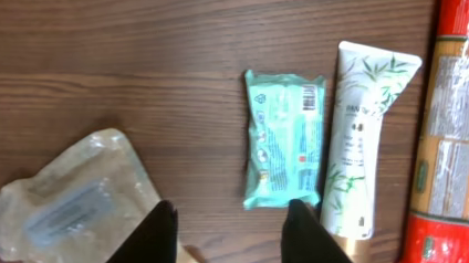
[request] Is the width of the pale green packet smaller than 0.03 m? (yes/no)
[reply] No
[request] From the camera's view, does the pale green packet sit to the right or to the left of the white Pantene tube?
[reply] Left
